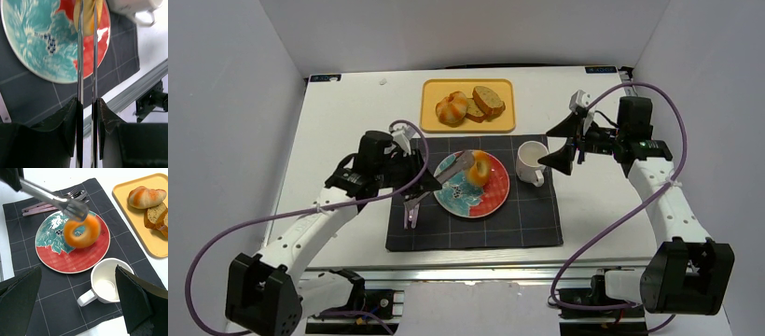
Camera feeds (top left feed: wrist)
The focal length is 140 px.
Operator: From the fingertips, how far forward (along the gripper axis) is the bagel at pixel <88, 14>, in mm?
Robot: 129mm
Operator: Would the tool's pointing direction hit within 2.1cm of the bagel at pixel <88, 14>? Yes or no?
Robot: No
